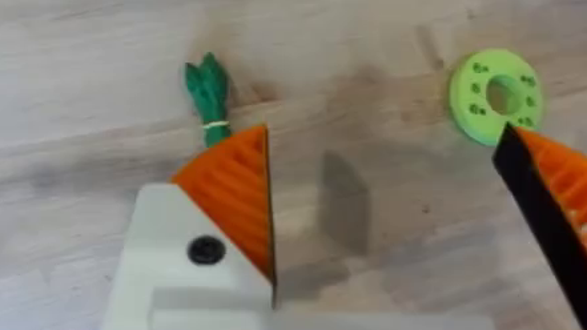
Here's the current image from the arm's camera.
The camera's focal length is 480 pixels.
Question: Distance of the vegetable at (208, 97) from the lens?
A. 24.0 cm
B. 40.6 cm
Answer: B.

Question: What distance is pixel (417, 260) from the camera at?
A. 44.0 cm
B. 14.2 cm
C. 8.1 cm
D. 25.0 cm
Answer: A.

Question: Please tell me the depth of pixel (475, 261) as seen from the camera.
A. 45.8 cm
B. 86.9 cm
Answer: A.

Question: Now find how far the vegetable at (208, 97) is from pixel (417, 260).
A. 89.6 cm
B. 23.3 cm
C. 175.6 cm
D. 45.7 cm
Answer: B.

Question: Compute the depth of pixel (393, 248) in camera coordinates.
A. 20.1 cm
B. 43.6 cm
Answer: B.

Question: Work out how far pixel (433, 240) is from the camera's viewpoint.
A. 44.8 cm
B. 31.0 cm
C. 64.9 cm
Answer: A.

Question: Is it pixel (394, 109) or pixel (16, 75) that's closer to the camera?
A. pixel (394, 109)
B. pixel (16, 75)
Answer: B.

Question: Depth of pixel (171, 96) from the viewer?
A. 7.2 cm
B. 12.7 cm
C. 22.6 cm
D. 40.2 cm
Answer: D.

